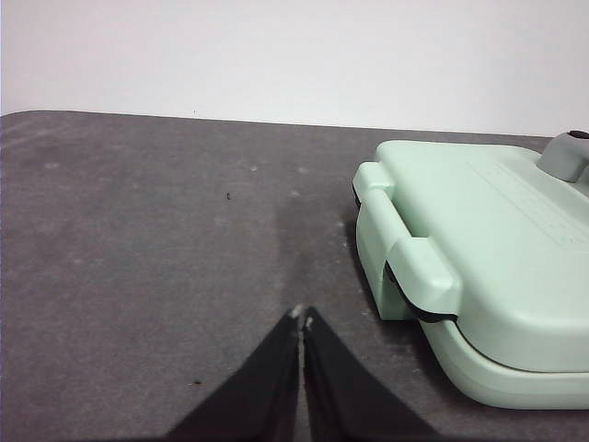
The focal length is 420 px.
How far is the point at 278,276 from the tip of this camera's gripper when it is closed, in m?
0.226

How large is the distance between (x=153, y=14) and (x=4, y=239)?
41.0cm

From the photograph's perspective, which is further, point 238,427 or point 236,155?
point 236,155

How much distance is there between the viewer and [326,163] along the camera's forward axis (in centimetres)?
57.2

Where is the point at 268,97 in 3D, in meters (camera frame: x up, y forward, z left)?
(0.205, 0.691, 0.055)

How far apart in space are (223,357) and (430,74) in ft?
1.981

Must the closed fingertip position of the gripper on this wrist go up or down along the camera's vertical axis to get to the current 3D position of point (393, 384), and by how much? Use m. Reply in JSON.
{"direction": "down", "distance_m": 0.073}

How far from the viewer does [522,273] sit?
0.227m

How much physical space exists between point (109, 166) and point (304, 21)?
36.0 centimetres

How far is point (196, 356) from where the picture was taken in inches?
10.61

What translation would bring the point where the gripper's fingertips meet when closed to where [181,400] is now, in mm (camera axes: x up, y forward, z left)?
(-73, 119, 70)

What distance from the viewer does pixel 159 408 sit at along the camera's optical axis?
236 mm

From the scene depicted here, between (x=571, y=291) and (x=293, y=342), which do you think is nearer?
(x=293, y=342)

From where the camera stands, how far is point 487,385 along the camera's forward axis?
0.707 ft

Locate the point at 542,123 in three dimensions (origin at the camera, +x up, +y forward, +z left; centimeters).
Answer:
(17.7, 76.2, -43.7)

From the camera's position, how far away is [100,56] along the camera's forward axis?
2.085 ft

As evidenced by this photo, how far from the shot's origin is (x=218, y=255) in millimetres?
366

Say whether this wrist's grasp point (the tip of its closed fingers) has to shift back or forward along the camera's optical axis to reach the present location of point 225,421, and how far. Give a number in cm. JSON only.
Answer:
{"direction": "back", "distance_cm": 5.3}

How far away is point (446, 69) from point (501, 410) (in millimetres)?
588

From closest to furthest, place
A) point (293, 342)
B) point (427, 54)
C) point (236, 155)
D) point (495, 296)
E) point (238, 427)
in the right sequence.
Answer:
1. point (238, 427)
2. point (293, 342)
3. point (495, 296)
4. point (236, 155)
5. point (427, 54)

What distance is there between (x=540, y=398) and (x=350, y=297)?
146mm

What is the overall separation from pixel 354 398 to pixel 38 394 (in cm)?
23.6

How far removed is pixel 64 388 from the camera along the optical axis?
9.54 inches

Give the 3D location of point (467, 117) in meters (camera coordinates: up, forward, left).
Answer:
(0.185, 0.744, -0.295)

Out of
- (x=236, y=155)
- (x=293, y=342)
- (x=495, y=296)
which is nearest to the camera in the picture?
(x=293, y=342)

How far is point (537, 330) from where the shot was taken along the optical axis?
197 millimetres

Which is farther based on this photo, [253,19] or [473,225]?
[253,19]
